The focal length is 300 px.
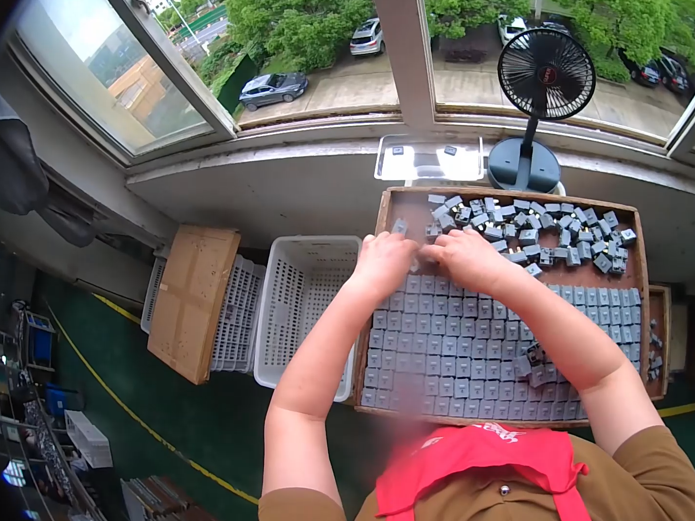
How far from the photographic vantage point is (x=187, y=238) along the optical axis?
1258 millimetres

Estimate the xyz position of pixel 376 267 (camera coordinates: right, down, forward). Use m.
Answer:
(0.040, 0.010, 0.414)

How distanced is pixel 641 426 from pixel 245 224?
4.878 ft

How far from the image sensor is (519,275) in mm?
325

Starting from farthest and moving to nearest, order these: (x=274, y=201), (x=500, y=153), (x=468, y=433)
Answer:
(x=274, y=201) → (x=500, y=153) → (x=468, y=433)

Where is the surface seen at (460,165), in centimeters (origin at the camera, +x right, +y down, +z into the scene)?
(25.2, -22.2, 62.8)

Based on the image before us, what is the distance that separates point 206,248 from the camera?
1.20 metres

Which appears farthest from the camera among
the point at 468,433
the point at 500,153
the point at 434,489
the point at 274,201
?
the point at 274,201

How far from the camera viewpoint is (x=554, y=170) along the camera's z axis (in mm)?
500

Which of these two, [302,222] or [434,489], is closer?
[434,489]

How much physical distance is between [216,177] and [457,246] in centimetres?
116.7

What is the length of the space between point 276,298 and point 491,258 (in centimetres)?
91.4

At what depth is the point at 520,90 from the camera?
37.0 centimetres

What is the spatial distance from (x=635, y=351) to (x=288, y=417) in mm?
535

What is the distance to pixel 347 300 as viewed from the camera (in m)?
0.39

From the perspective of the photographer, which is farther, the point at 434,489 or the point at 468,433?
the point at 468,433

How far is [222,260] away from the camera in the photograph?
45.19 inches

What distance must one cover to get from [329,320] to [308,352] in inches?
1.95

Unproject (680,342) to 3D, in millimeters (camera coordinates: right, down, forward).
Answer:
(1806, 491, 820)

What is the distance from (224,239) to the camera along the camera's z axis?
117.6 centimetres

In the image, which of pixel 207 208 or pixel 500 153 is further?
pixel 207 208

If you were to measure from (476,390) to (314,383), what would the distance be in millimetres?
236

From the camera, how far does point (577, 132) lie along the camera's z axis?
0.48 m
